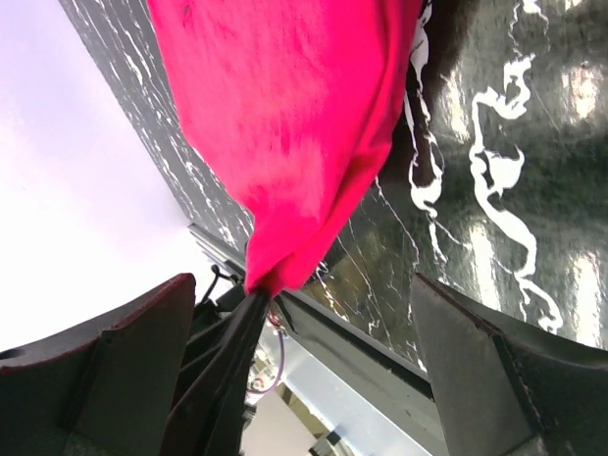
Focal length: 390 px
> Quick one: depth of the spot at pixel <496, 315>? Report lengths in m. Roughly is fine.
0.10
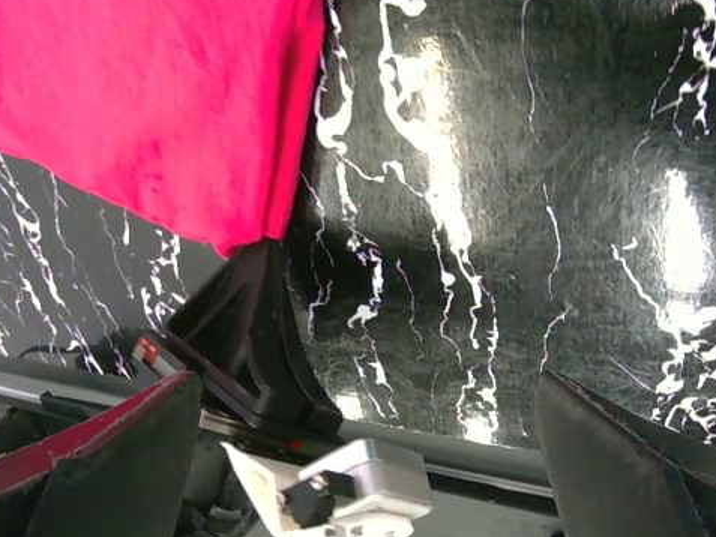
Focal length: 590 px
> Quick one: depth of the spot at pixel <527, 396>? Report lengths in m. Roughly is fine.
0.30
